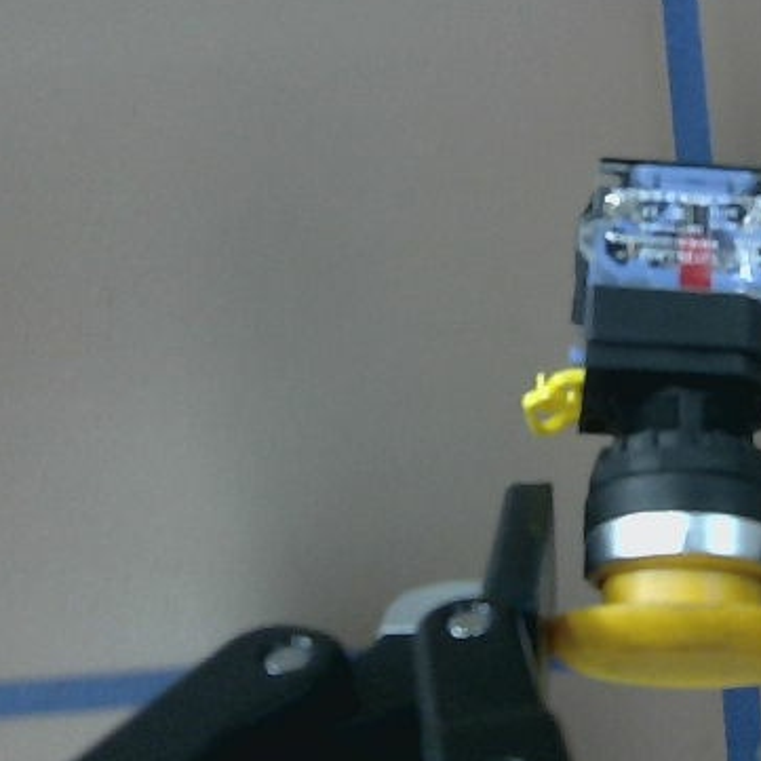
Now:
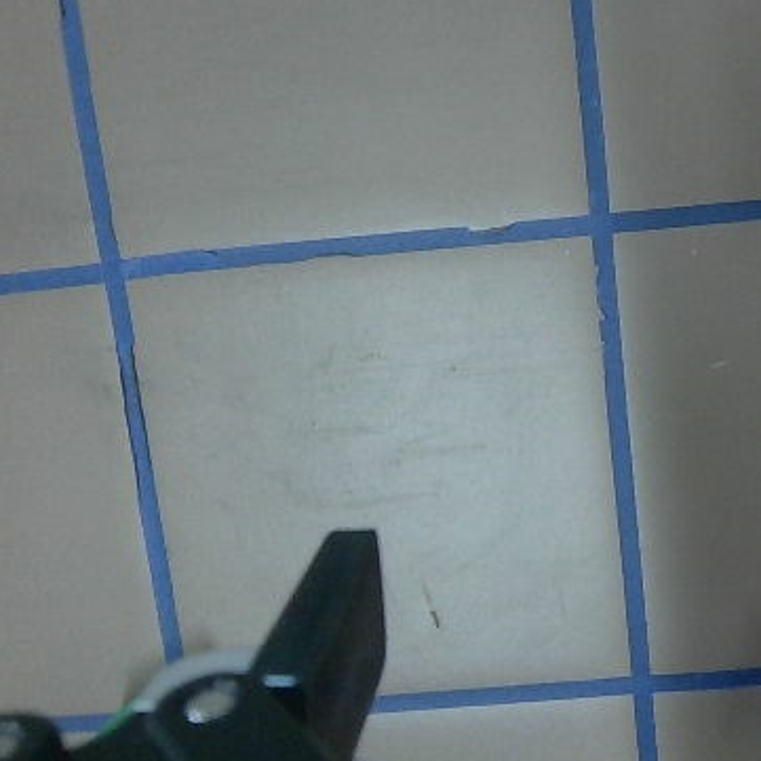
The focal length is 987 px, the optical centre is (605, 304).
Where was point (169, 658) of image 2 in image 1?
out of view
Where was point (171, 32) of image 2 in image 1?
out of view
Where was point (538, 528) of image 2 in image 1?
out of view
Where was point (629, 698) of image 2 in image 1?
out of view
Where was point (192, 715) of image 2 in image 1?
on the gripper
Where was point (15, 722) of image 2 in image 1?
on the gripper
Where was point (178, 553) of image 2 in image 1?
out of view
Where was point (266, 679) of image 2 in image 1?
on the gripper
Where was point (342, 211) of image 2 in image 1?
out of view
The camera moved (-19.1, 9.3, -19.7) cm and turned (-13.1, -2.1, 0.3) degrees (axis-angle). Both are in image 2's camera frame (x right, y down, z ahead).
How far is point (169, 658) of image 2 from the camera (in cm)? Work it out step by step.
Same point in image 1: out of view, so can't triangulate
Depth by eye: about 50.1 cm
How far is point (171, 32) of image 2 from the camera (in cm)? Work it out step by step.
Same point in image 1: out of view, so can't triangulate
Depth by eye: about 45.6 cm
